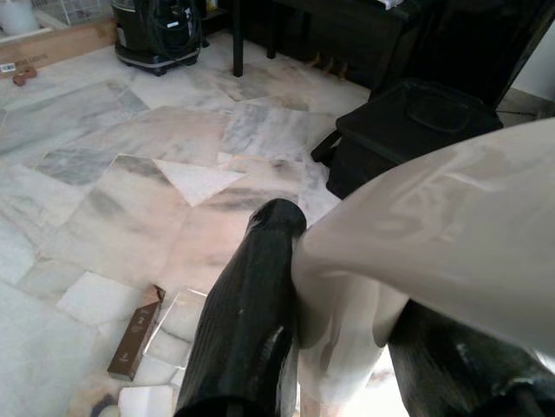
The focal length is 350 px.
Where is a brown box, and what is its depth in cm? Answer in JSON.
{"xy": [133, 340], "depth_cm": 73.0}
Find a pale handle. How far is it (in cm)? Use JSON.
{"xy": [417, 261], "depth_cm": 8.1}
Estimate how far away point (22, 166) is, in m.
1.081
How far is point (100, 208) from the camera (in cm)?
100.2
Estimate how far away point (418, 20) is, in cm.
111.8
